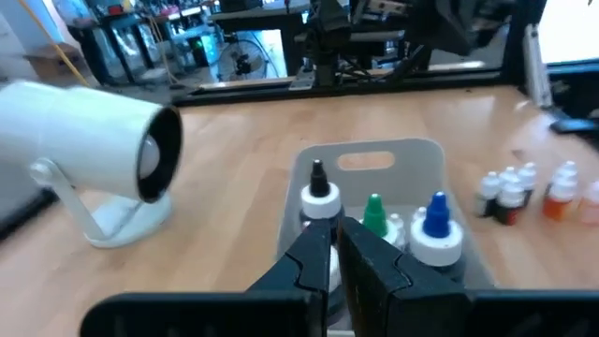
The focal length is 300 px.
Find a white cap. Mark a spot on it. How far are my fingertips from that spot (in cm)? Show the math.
Where the fingertips would meet: pixel (330, 225), depth ≈ 11.0 cm
White cap: pixel (489, 190), depth ≈ 29.0 cm
Forward = object depth - fingertip depth = 29.0 - 11.0 = 18.0 cm
Right of the fingertips ≈ 17.1 cm
Down from the fingertips ≈ -0.2 cm
Distance = √(forward² + right² + down²) = √(18.0² + 17.1² + (-0.2)²) = 24.8 cm
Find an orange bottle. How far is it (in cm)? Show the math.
Location: (560, 197)
Edge pixels: (551, 219), (567, 177)
Size in the image = √((567 - 551)² + (219 - 177)²) = 45 px
Physical size ≈ 4.4 cm
Depth = focal length · physical size / size in the image = 300 · 4.4 / 45 = 29.3 cm
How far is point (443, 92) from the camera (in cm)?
60.2
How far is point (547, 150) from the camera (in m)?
0.39
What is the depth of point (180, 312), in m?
0.04
